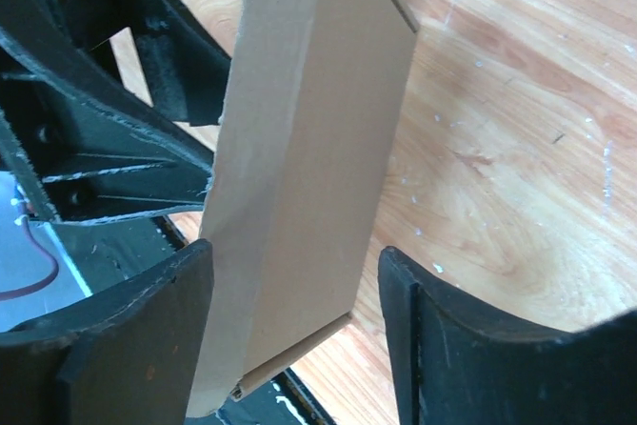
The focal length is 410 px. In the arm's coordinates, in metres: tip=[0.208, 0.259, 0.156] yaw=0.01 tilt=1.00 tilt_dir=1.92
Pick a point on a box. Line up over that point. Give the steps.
Box: at (328, 26)
Where the gripper would land: (401, 234)
Error right in the picture ≈ 0.007 m (measured parallel to the ground, though from here the point appears left of the landing spot)
Error up in the picture ≈ 0.088 m
Picture right, in the arm's axes = (cos(yaw), sin(yaw)) = (cos(0.01), sin(0.01)) = (1.000, 0.010)
Picture up, in the arm's axes = (-sin(yaw), cos(yaw)) = (-0.010, 1.000)
Move = error right · picture right + error up · picture up = 0.007 · (1.000, 0.010) + 0.088 · (-0.010, 1.000) = (0.006, 0.088) m
Target = tip + move = (0.208, 0.259) + (0.006, 0.088) = (0.214, 0.347) m
Distance to move = √(0.006² + 0.088²) = 0.088 m
Lined up to begin with (within 0.02 m)? 0.088 ≥ 0.02, so no
